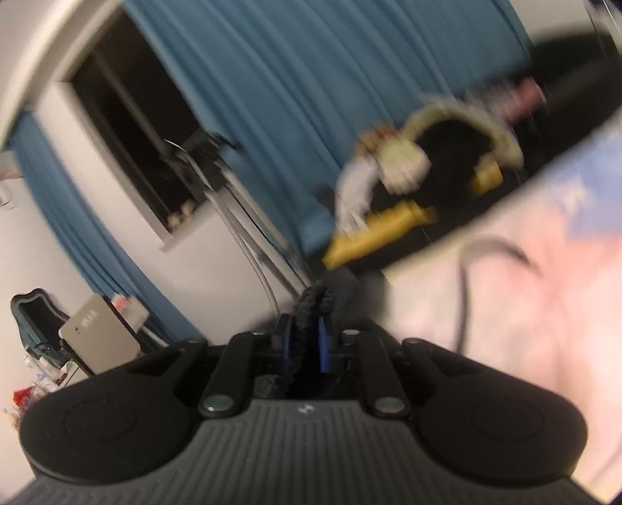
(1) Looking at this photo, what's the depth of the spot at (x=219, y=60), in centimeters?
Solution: About 104.5 centimeters.
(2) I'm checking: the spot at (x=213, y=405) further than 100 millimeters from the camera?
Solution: No
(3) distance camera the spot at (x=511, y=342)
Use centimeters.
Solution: Roughly 20.9 centimeters.
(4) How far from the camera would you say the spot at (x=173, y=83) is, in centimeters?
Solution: Around 122.7 centimeters.
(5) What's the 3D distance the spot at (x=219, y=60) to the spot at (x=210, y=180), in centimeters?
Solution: That's roughly 58.8 centimeters.
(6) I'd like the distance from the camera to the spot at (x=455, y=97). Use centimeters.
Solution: It's roughly 106.0 centimeters from the lens.
